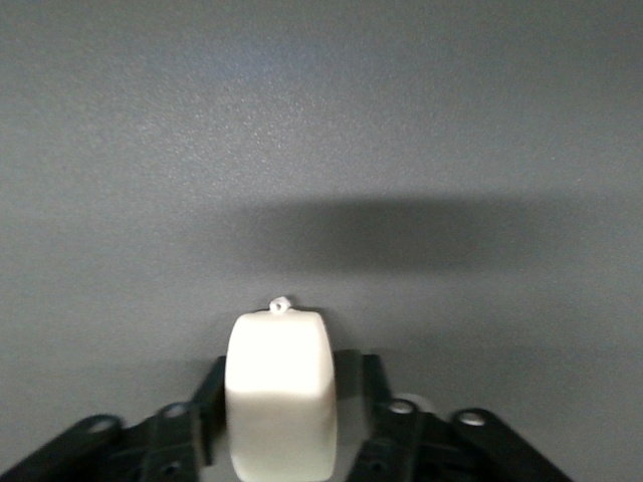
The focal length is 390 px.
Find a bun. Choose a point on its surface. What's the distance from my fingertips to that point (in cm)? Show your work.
Where the fingertips would meet: pixel (300, 392), depth ≈ 16.4 cm
Bun: pixel (281, 387), depth ≈ 12.4 cm
Forward = object depth - fingertip depth = 12.4 - 16.4 = -4.0 cm
Right of the fingertips ≈ -0.3 cm
Down from the fingertips ≈ -1.7 cm
Straight-line distance = √(forward² + right² + down²) = √((-4.0)² + (-0.3)² + (-1.7)²) = 4.4 cm
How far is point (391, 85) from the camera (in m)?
0.143
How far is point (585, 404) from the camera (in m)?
0.161
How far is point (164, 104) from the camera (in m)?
0.145
